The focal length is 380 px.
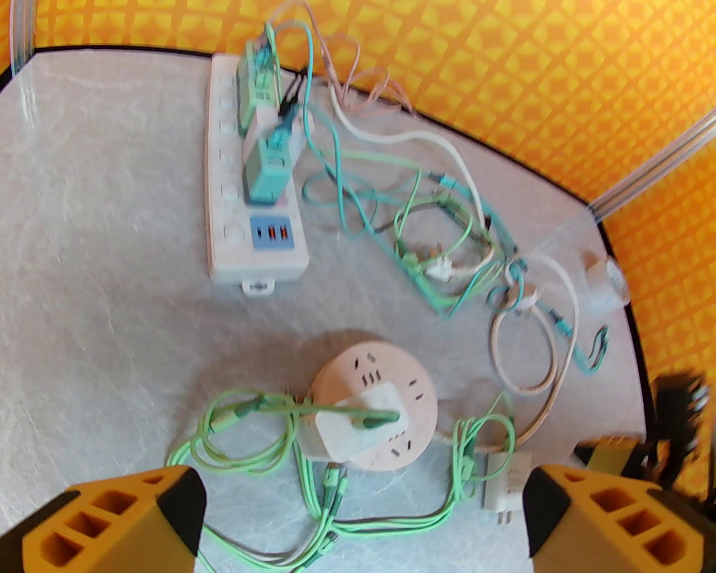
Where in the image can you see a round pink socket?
[411,408]

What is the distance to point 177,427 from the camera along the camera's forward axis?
0.230 metres

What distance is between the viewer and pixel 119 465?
0.655 ft

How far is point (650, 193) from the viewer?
0.605 meters

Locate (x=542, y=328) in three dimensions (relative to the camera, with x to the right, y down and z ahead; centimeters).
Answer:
(24.5, 3.7, 44.1)

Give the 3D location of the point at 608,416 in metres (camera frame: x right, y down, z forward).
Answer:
(0.389, 0.178, 0.447)

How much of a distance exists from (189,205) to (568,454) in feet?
1.649

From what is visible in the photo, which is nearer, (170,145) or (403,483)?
(403,483)

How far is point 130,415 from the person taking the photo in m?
0.218

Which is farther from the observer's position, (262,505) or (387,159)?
(387,159)

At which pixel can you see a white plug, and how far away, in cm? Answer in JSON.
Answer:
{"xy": [349, 431], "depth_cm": 20.9}

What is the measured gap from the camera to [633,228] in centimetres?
65.4

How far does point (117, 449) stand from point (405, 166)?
430mm

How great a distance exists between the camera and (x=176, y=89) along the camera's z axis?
34.6 cm

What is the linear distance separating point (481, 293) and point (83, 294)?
398mm

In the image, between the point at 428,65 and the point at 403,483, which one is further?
the point at 428,65

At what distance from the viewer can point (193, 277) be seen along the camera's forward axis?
0.279 meters

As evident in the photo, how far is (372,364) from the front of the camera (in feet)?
0.928

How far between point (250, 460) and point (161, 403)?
75mm
